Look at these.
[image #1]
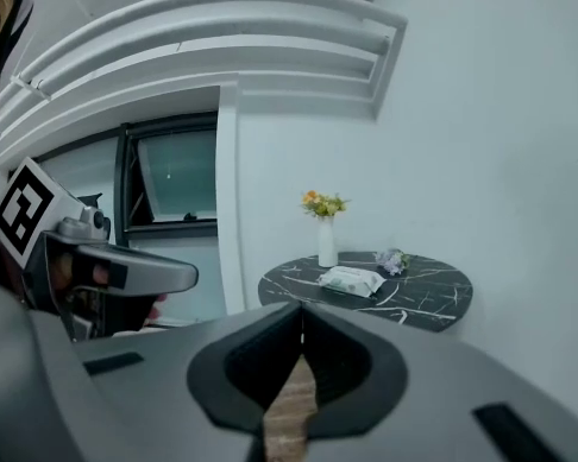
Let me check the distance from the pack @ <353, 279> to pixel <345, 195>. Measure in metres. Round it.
0.70 meters
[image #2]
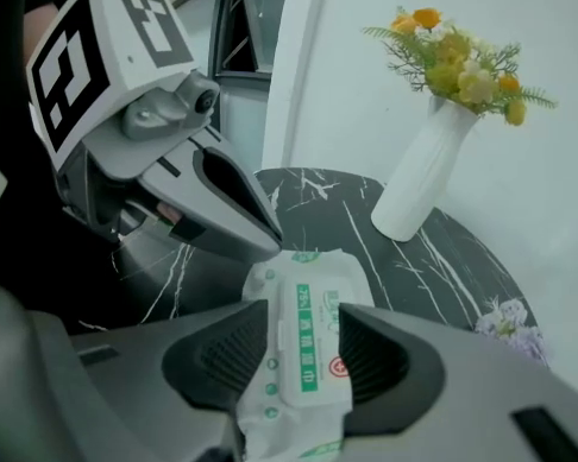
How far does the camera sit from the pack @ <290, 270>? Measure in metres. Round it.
0.17 meters
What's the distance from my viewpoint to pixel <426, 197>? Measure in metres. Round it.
0.23 meters
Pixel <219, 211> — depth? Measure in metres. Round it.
0.10 meters
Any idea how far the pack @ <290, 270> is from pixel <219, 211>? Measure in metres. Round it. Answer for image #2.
0.10 meters
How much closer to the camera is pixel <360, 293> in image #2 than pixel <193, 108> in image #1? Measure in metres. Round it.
0.94 meters
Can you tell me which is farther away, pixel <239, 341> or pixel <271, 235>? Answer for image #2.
pixel <271, 235>
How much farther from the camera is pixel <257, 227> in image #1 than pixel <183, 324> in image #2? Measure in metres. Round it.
0.98 meters
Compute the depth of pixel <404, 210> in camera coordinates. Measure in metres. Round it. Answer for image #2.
0.25 meters
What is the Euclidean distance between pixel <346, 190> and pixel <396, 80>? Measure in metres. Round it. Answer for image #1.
0.77 meters
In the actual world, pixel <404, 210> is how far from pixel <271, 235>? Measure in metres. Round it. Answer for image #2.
0.24 meters
